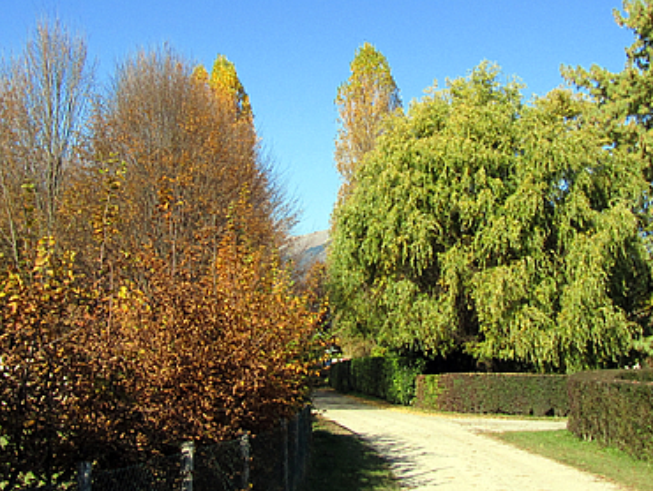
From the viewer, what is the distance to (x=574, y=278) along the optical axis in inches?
1171

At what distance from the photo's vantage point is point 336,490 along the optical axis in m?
14.4

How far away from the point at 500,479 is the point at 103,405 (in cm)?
928

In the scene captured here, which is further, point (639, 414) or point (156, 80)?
point (156, 80)

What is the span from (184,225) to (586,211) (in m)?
13.6

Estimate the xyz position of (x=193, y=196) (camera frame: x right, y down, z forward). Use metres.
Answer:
(-4.62, -1.70, 31.18)

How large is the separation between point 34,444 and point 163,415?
5.94ft

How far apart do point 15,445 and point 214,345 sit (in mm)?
3577

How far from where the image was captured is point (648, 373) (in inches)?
1020

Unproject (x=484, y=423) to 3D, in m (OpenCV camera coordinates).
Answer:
(5.00, 5.59, 28.28)

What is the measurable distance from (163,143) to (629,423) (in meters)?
19.5

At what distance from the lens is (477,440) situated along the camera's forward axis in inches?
881

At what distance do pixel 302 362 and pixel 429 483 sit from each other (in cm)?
390

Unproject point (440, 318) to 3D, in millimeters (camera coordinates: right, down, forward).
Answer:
(3898, 2490, 30512)

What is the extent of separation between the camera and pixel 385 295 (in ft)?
103

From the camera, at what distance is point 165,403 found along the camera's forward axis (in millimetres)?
8918

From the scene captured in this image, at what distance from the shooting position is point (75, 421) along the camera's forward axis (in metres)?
7.24

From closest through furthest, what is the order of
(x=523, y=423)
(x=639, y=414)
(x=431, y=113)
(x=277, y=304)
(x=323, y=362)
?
(x=277, y=304) → (x=323, y=362) → (x=639, y=414) → (x=523, y=423) → (x=431, y=113)

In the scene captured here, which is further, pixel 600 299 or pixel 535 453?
pixel 600 299

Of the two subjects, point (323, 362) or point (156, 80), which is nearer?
point (323, 362)

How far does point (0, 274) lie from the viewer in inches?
289

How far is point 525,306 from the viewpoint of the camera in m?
29.5

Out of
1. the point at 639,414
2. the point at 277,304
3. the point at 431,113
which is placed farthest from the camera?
the point at 431,113
